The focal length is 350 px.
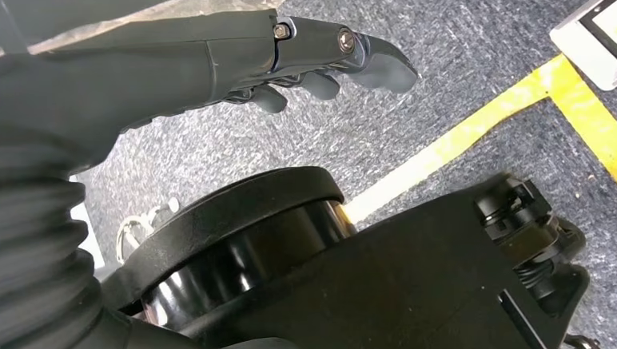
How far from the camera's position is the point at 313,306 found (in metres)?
0.12

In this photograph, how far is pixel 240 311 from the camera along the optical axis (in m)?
0.11

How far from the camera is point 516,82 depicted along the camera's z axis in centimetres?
50.6

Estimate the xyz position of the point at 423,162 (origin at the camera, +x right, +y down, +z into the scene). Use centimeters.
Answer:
(20.0, -2.1, 59.7)

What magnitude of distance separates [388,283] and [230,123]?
829 mm

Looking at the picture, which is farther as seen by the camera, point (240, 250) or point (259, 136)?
point (259, 136)

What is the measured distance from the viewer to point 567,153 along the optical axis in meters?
0.47

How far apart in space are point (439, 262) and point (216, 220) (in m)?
0.09

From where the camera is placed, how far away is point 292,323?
4.43 inches

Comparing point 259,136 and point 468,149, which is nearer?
point 468,149

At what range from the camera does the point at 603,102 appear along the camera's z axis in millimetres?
449

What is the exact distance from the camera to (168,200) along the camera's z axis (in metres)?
1.08

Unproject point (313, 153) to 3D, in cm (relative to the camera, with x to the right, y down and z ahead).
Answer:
(1.2, -4.5, 74.2)

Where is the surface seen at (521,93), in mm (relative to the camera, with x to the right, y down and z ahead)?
(317, -120, 502)

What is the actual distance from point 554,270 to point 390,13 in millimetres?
565

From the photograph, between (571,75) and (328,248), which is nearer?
(328,248)

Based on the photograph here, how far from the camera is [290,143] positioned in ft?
2.56

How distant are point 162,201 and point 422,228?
1.09 m

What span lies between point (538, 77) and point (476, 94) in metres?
0.09

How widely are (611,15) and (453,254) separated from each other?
1.645 ft

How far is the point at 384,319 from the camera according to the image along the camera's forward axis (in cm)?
12.3

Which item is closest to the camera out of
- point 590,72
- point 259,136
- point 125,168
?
point 590,72

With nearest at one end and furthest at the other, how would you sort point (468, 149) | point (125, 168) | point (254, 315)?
1. point (254, 315)
2. point (468, 149)
3. point (125, 168)
